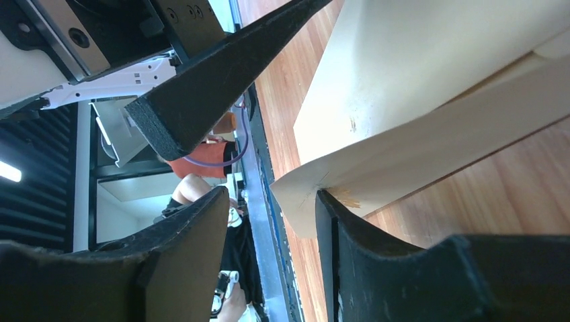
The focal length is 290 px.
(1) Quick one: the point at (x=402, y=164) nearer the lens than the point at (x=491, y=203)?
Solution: No.
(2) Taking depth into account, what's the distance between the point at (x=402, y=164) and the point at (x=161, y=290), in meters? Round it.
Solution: Around 0.09 m, point to point.
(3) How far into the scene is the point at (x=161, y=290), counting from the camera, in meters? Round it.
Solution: The camera is 0.07 m from the point at (x=161, y=290).
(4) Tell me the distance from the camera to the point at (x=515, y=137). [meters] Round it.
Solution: The depth is 0.08 m.
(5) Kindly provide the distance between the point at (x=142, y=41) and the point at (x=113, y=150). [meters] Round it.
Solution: That's roughly 0.80 m.
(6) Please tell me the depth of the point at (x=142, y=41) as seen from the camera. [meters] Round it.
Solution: About 0.12 m from the camera.
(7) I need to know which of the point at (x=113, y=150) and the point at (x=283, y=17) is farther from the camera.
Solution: The point at (x=113, y=150) is further.
